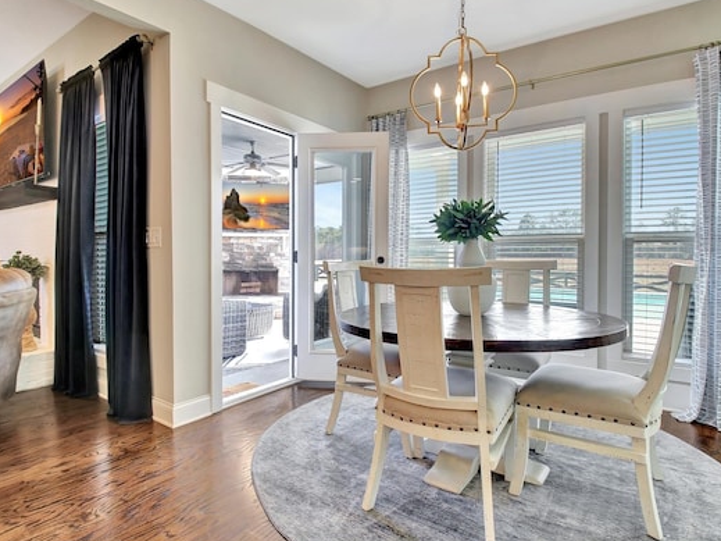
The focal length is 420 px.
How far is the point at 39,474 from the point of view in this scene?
6.60 feet

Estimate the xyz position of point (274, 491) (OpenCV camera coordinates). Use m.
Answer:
(-0.39, 0.99, 1.87)

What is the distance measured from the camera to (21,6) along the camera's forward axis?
3.21 m

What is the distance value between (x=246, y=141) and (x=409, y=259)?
2.32 metres

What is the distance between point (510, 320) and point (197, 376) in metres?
2.01

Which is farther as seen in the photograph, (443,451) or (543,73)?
(543,73)

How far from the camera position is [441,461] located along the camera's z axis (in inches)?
82.0

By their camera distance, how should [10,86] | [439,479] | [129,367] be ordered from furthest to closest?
[10,86] → [129,367] → [439,479]

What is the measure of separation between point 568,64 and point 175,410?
3775mm

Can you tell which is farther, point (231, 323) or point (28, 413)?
point (231, 323)

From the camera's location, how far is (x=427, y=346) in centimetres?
159

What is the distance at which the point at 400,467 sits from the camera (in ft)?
6.96

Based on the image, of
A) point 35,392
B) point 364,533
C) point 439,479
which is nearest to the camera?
point 364,533

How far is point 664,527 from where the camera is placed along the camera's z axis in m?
1.64

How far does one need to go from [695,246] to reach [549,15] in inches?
73.7

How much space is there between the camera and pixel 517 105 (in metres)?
3.53

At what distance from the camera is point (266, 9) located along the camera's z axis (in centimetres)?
293

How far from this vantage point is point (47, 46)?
3747 mm

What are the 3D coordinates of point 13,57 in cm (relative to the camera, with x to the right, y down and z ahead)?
(-335, -205, 406)

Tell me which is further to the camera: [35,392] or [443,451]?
[35,392]

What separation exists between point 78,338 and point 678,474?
390cm

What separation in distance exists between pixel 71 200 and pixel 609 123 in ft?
13.4

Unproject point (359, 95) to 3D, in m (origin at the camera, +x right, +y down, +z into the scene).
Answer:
(-0.02, -1.74, 4.25)
